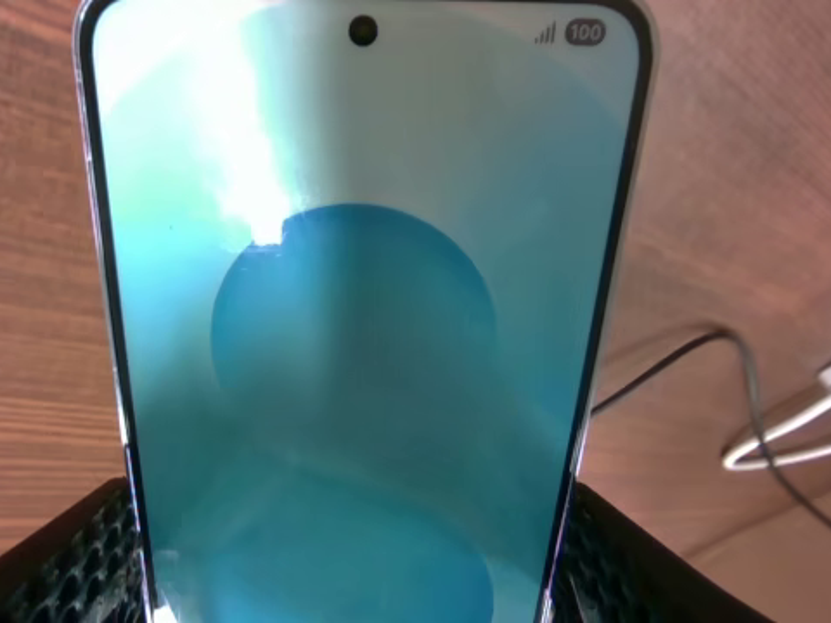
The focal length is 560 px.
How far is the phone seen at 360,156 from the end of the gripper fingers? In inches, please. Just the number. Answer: 2.3
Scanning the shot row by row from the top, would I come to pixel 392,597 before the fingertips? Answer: no
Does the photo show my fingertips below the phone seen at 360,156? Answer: yes
